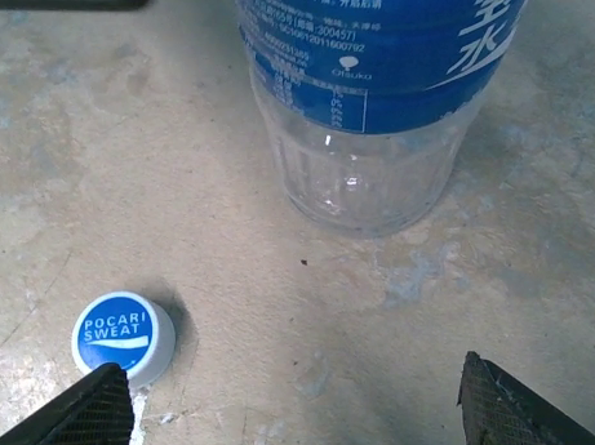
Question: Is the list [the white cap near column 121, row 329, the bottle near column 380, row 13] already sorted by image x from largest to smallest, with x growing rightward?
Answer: No

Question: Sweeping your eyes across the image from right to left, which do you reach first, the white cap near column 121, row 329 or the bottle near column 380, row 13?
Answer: The bottle

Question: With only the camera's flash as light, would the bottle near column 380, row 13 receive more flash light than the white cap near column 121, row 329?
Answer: Yes

